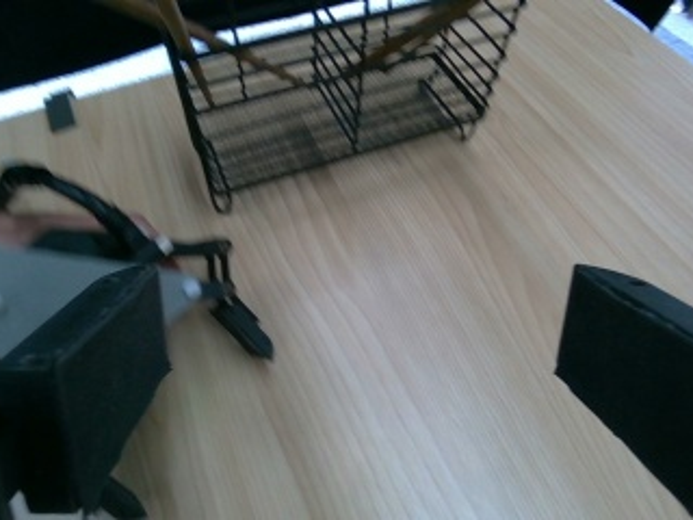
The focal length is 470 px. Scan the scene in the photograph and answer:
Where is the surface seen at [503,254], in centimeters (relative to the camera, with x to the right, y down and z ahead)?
(10.2, -0.4, 31.5)

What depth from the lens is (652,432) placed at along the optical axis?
0.249 feet

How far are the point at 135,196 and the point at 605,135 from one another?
361 mm

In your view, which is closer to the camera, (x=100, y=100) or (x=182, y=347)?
(x=182, y=347)

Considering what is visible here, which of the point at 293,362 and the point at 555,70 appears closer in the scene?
the point at 293,362

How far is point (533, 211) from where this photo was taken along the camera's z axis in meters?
0.335

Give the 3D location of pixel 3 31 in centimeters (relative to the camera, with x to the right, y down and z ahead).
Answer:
(-72.0, -48.0, 94.0)

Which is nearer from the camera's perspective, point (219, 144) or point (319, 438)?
point (319, 438)

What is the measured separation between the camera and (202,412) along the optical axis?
255mm

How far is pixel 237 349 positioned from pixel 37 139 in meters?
0.250

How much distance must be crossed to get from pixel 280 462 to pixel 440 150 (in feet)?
0.813

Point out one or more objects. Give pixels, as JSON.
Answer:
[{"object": "basket", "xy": [349, 111]}]

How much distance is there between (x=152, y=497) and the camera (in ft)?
0.761

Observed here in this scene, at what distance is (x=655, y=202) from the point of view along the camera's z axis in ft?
1.124

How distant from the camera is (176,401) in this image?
258 mm

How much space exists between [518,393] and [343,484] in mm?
109

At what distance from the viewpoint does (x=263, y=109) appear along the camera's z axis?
37.9 cm

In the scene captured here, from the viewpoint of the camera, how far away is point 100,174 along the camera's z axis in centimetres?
34.2
